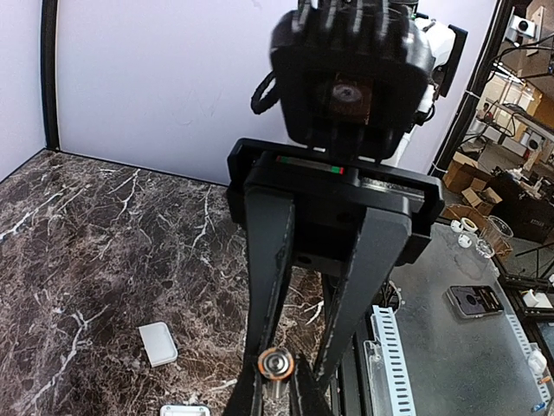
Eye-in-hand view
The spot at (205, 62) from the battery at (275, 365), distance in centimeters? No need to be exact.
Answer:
62 cm.
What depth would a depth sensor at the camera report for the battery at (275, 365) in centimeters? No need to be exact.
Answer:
8 cm.
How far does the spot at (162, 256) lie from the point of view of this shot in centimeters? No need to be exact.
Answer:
45 cm.
